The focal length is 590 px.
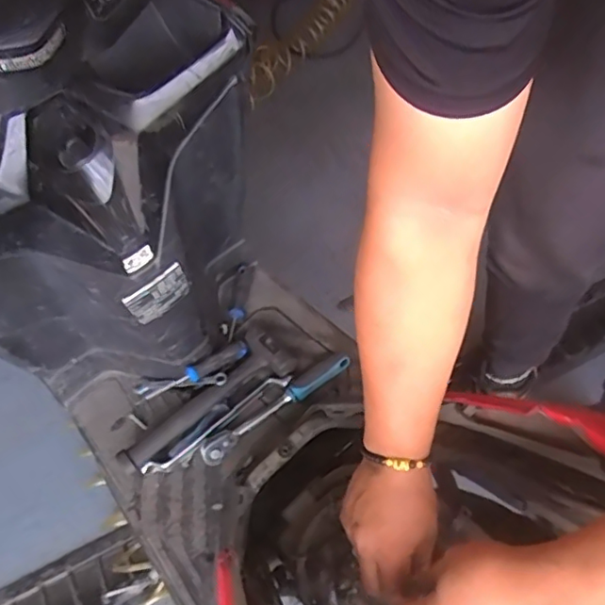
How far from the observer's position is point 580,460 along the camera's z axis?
509mm

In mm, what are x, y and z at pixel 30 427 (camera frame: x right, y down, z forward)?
(-563, 259, 1221)

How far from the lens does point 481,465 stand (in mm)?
617

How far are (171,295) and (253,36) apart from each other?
32.9cm

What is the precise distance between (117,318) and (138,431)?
223 mm

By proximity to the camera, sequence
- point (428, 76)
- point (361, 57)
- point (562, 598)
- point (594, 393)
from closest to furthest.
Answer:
point (428, 76), point (562, 598), point (594, 393), point (361, 57)

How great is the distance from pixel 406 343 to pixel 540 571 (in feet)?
0.60

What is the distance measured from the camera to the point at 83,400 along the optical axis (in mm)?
899

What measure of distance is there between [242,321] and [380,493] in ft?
1.51

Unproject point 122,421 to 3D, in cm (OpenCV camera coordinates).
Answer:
(-26.7, 17.6, 87.1)

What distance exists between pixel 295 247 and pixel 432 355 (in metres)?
0.94

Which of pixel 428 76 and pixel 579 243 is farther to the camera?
pixel 579 243

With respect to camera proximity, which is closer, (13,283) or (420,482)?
(420,482)

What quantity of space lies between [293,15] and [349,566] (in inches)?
60.33

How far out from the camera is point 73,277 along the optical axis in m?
0.66

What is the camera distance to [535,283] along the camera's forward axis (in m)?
0.80

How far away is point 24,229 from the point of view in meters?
0.57

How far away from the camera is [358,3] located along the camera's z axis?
1.65 metres

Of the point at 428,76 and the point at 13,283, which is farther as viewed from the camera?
the point at 13,283

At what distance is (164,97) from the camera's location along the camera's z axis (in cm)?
57.5

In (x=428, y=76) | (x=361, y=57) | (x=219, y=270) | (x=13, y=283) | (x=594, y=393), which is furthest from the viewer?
(x=361, y=57)

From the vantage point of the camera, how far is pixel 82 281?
66.4cm

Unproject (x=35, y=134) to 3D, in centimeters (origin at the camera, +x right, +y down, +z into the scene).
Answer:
(-24.3, -15.3, 53.7)
